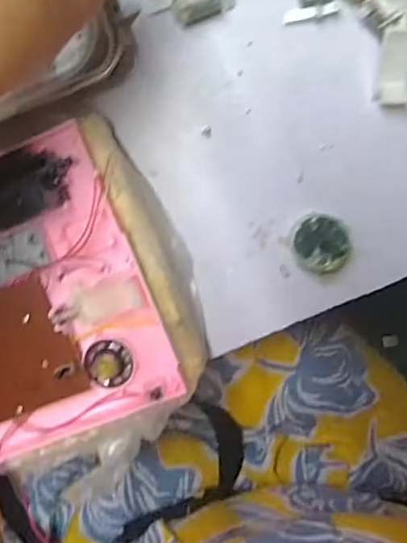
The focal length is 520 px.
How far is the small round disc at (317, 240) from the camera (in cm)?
31.1
